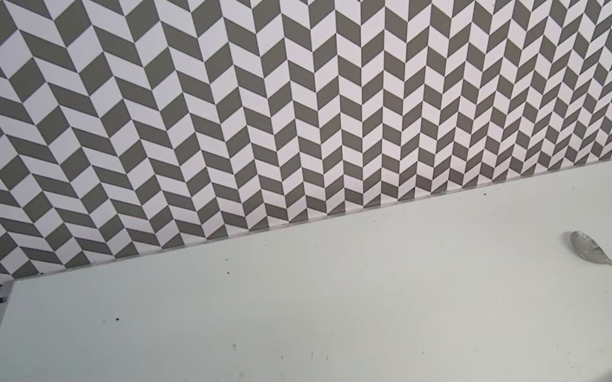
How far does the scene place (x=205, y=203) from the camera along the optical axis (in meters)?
0.51

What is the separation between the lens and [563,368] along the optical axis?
1.169 feet

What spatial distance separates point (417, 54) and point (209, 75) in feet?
0.70

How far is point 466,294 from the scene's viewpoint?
0.43 m

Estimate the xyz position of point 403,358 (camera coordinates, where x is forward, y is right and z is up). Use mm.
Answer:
(386, 97, -155)

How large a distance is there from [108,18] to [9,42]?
0.251 ft

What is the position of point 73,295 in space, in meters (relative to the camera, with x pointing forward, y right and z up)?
(0.487, -0.241, -0.107)

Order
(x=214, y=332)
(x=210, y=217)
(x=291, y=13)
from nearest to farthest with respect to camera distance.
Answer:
(x=291, y=13)
(x=214, y=332)
(x=210, y=217)

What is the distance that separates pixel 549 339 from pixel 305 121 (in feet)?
1.10

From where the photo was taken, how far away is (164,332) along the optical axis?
17.34 inches

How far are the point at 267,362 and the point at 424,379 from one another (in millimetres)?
151

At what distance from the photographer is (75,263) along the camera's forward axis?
528 millimetres

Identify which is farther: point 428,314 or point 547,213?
point 547,213

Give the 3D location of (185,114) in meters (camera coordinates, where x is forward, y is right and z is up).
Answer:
(0.441, -0.114, 0.069)

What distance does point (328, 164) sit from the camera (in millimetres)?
501

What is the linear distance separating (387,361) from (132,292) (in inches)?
11.19

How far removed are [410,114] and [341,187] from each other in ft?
0.40

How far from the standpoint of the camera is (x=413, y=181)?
0.54 m

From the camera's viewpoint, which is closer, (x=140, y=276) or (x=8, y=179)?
(x=8, y=179)

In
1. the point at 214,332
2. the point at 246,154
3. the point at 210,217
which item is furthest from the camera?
the point at 210,217

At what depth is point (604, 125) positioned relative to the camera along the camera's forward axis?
54.0 cm

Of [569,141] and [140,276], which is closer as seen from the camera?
[140,276]

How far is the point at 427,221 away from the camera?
0.52 metres
